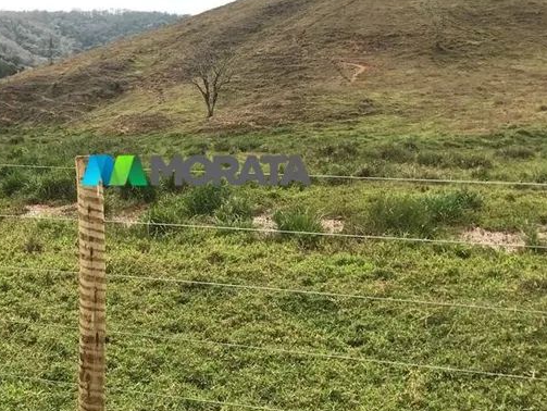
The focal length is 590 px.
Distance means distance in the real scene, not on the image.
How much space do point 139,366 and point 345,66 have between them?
36.3 meters

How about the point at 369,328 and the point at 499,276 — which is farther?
the point at 499,276

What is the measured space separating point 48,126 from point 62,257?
32512 mm

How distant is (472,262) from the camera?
22.3ft

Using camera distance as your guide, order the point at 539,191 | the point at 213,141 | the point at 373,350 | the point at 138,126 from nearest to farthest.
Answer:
the point at 373,350 < the point at 539,191 < the point at 213,141 < the point at 138,126

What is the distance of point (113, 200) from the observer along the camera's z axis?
32.7ft

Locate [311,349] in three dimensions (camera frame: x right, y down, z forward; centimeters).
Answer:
(29, 114, 491)

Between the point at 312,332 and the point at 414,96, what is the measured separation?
28140 millimetres

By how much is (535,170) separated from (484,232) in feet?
23.3

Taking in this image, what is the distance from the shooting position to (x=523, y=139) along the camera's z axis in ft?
71.8

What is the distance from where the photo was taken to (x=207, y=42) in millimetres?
49455

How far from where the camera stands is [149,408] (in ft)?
13.0

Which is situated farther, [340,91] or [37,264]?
[340,91]

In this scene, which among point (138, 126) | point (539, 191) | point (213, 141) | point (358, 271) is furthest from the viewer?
point (138, 126)

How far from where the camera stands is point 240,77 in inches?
1595

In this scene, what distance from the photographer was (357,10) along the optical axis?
159 ft

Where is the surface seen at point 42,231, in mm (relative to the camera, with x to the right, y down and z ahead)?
(-3211, 362, 8000)

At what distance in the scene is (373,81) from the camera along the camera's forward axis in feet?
117

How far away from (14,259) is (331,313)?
12.6 ft

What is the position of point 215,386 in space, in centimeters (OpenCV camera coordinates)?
(-42, 128, 429)

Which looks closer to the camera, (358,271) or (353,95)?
(358,271)

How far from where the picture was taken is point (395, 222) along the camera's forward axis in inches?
313

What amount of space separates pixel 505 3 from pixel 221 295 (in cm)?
4599
